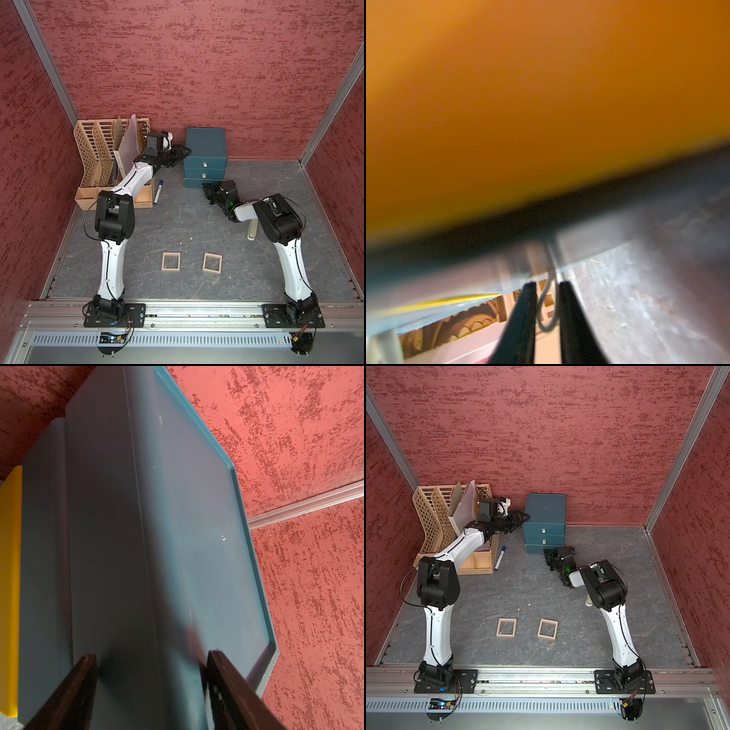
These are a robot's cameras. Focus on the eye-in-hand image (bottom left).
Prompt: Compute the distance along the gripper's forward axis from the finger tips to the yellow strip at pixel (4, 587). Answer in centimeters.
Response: Only counting the approach direction, the yellow strip at pixel (4, 587) is forward of the fingertip plane by 8.6 centimeters.

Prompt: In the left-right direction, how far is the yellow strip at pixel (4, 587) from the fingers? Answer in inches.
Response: Laterally, the yellow strip at pixel (4, 587) lies away from the gripper tips by 5.2 inches to the left.

